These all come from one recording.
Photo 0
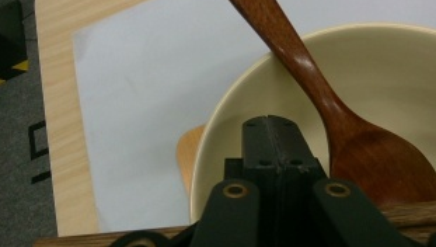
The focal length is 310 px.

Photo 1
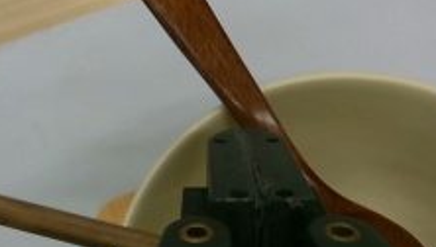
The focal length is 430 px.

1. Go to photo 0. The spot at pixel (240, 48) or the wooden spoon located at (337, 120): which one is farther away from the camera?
The spot at pixel (240, 48)
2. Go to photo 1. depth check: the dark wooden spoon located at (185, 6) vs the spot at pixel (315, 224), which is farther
The dark wooden spoon located at (185, 6)
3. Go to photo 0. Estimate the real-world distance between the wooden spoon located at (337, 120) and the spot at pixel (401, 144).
3.0 centimetres
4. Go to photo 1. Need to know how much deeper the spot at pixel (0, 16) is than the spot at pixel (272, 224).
19.7 centimetres
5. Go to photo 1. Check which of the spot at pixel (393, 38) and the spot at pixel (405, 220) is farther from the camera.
The spot at pixel (393, 38)
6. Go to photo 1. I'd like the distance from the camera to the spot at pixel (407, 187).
14.3 centimetres
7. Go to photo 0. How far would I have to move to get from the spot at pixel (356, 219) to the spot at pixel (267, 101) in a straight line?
6.6 centimetres
